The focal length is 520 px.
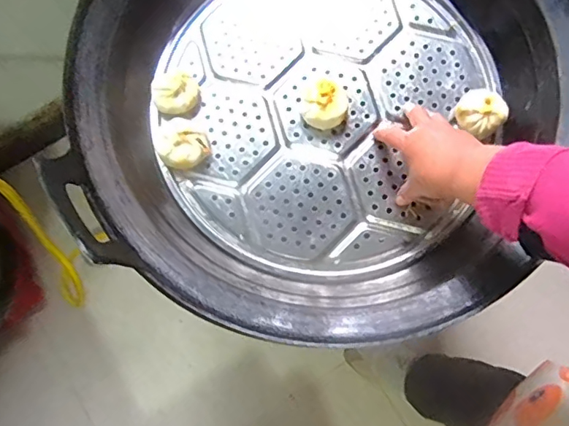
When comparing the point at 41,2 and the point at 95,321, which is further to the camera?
the point at 95,321

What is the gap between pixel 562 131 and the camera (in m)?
0.585

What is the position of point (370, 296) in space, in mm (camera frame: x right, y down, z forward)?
(95, 93, 577)

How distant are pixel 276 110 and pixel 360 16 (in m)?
0.173

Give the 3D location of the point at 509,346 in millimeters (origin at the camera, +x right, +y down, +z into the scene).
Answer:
(498, 296, 1154)

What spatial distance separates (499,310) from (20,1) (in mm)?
1135

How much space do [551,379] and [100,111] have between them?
0.617 metres

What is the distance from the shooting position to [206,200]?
654 millimetres

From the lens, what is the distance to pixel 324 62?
0.689m

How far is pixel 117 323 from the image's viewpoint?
1224mm

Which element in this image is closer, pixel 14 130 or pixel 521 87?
pixel 521 87

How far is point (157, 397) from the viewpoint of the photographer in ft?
3.965

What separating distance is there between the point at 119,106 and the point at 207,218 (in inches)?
6.67

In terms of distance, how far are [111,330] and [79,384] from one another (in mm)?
138

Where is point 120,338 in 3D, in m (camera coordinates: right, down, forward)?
(-0.386, 0.294, 1.225)

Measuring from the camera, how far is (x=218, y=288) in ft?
1.821

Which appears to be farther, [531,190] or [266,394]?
[266,394]

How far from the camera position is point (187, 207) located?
64.8 cm

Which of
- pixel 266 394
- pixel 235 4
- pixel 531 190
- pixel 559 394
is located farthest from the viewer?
pixel 266 394

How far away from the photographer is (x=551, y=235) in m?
0.403

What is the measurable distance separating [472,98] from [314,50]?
212mm

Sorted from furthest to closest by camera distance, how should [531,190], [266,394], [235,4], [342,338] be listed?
[266,394] > [235,4] > [342,338] > [531,190]

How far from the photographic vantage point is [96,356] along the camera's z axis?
1.220m
